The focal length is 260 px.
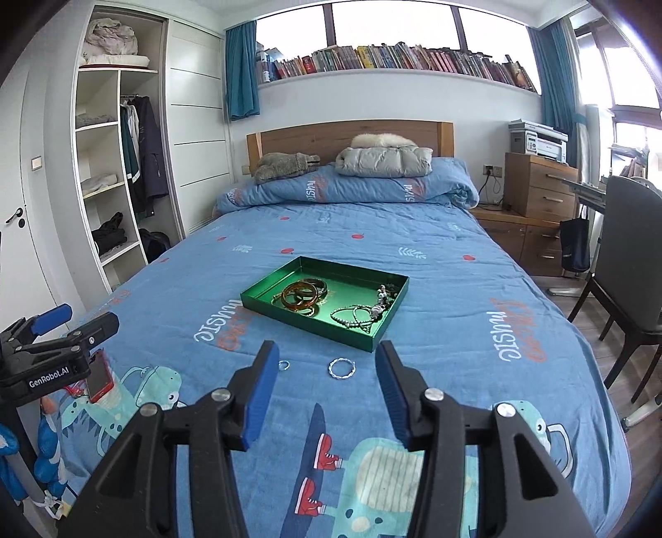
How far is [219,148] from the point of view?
1.750 metres

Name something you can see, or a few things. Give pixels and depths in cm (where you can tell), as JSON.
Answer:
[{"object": "pillows", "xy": [351, 190], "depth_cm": 132.4}, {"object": "tray", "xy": [374, 341]}, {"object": "quilt", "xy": [455, 290], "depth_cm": 53.2}]

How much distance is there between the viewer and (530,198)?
120.1 cm

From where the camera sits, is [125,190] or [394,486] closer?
[394,486]

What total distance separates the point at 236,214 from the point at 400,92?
4.671 feet

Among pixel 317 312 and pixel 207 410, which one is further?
pixel 317 312

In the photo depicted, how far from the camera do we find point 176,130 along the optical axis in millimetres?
1245

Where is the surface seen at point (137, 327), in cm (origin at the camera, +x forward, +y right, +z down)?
(48.8, -46.6, 12.1)

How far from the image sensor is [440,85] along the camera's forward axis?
130.1 centimetres

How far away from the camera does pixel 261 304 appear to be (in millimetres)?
492

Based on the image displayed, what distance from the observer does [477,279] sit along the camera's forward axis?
1.860ft

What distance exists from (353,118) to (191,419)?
1.950 metres

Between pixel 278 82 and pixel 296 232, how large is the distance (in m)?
1.493

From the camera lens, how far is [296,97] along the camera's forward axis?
157.4 centimetres

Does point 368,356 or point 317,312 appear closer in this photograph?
point 368,356

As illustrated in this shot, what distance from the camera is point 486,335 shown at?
389mm

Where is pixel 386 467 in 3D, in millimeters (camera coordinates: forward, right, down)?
(227, 67, 217)

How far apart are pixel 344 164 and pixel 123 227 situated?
1.375 metres
